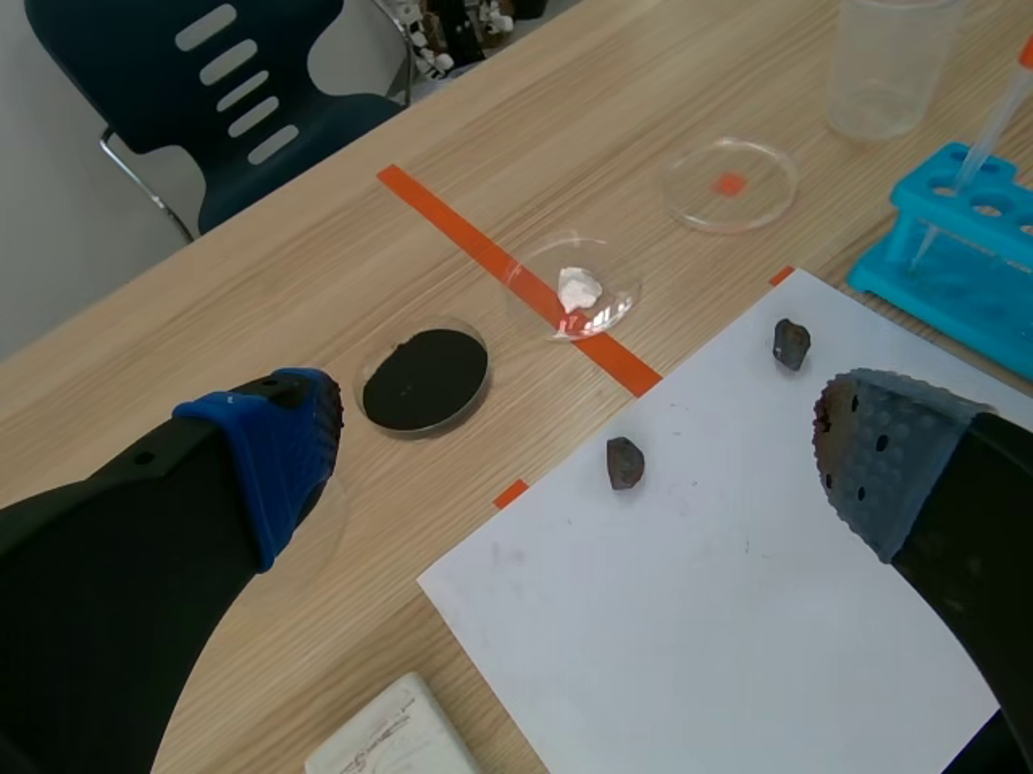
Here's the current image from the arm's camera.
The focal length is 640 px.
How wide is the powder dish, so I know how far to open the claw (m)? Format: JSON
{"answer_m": 0.091}
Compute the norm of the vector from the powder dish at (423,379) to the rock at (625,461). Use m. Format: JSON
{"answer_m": 0.147}
